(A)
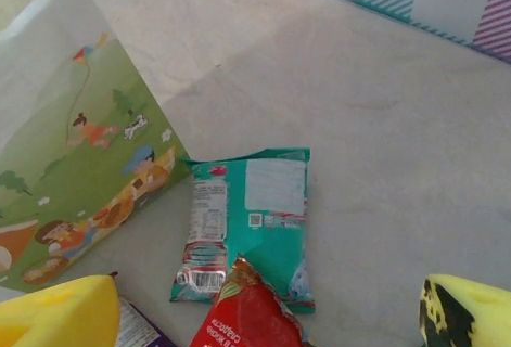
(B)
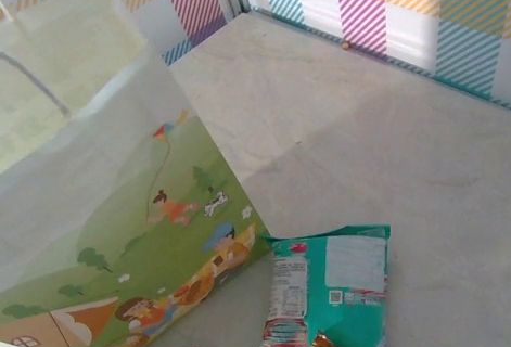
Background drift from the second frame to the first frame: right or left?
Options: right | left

left

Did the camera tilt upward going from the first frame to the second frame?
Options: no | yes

yes

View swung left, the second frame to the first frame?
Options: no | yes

no

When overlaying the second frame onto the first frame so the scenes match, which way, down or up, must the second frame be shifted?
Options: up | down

up

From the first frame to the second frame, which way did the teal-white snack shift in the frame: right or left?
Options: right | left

right

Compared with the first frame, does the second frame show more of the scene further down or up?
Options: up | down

up

